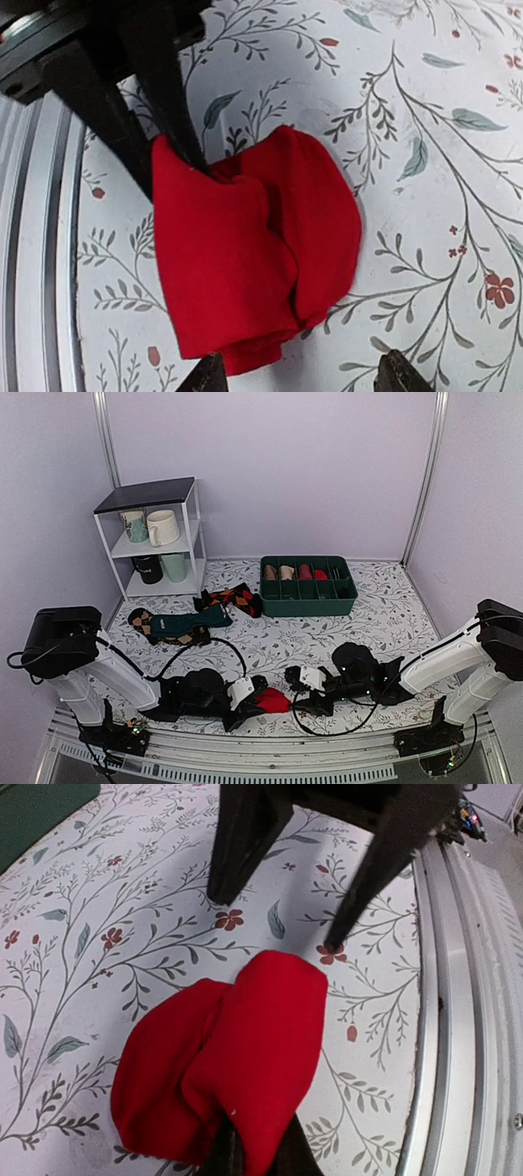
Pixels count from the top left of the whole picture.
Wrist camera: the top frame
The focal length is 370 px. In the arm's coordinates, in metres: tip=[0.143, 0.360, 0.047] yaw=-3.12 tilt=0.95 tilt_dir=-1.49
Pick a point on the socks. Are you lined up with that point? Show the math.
Socks: at (252, 237)
Going straight down, the gripper lands at: (310, 368)
Offset right in the picture ≈ -0.017 m
Offset up in the picture ≈ 0.043 m
Picture right, in the arm's axes = (cos(yaw), sin(yaw)) = (cos(-3.12), sin(-3.12)) = (-1.000, -0.022)
Picture up, in the arm's axes = (-sin(yaw), cos(yaw)) = (0.022, -1.000)
Move = offset right × picture right + offset up × picture up = -0.017 × (-1.000, -0.022) + 0.043 × (0.022, -1.000) = (0.018, -0.043) m
Target = tip + move = (0.143, 0.360) + (0.018, -0.043) = (0.161, 0.317) m
Length of the move = √(0.018² + (-0.043)²) = 0.047 m
Lined up (within 0.02 m)? 0.047 ≥ 0.02, so no
